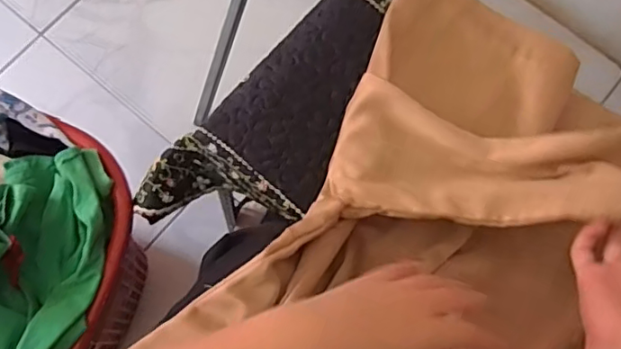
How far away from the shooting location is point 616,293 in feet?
1.538

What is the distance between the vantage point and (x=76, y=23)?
3.997 ft

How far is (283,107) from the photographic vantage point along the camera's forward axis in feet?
2.069

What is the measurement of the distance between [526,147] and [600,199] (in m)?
0.081

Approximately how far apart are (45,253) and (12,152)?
0.149 m

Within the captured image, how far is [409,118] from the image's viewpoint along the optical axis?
59.4cm

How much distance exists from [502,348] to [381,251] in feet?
0.455

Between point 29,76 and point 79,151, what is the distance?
602 mm

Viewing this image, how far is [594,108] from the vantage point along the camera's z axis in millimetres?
647

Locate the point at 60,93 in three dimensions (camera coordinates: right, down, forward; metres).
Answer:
(-0.526, -0.171, 1.184)

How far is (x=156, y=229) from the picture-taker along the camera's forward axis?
43.31 inches

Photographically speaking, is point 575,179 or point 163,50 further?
point 163,50

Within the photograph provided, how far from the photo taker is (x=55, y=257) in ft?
2.317

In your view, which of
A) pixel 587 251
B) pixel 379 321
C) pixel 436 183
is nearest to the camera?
pixel 379 321

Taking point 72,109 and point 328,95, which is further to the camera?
point 72,109

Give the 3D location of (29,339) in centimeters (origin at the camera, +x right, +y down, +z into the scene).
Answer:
(-31.5, 18.5, 61.4)

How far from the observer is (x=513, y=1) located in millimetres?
1348

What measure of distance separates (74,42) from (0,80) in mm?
172

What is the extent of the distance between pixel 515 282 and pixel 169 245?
717mm

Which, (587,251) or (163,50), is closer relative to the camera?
(587,251)

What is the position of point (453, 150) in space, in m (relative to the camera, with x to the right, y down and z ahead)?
(0.138, -0.022, 0.579)

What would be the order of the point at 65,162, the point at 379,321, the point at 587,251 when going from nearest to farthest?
the point at 379,321
the point at 587,251
the point at 65,162

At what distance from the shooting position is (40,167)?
70.9 centimetres
